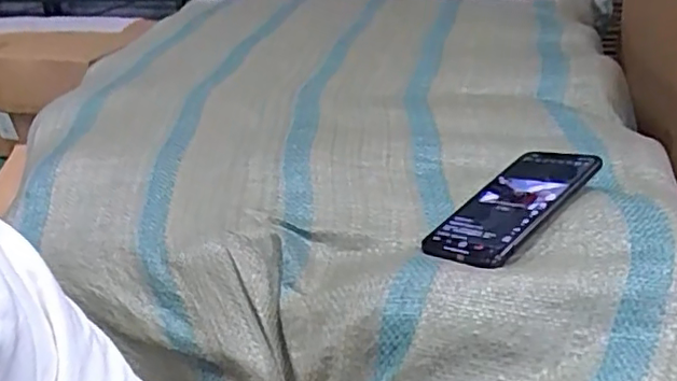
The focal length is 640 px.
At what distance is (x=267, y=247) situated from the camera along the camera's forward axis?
1.751 ft

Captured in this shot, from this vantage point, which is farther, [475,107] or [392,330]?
[475,107]

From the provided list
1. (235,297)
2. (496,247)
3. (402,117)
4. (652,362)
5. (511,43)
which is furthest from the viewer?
(511,43)

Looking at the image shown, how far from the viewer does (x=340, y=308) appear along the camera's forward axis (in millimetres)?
468

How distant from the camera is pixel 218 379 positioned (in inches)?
20.23

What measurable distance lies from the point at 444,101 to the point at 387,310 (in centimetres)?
34.6

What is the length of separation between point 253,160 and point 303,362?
0.242 m

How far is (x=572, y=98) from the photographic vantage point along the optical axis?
70.6 cm

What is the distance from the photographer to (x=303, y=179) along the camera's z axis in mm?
601

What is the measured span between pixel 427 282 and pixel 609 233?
0.141 meters

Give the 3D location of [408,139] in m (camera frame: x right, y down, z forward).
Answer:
(0.070, -0.051, 0.646)

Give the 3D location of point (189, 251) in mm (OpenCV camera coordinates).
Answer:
(-129, 53, 556)

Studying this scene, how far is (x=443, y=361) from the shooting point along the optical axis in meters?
0.425

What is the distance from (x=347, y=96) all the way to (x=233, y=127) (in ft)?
0.442

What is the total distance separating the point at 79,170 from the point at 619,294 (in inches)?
21.16

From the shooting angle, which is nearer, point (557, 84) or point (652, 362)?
point (652, 362)

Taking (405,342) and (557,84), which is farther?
(557,84)

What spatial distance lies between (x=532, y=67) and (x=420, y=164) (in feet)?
0.779

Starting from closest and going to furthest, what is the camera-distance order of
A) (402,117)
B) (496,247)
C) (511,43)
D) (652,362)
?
1. (652,362)
2. (496,247)
3. (402,117)
4. (511,43)

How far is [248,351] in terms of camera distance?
499 millimetres

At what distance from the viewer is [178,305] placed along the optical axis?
0.537m

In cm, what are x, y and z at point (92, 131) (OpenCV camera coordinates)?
(-29.2, -7.0, 76.2)

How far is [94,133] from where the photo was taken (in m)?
0.760
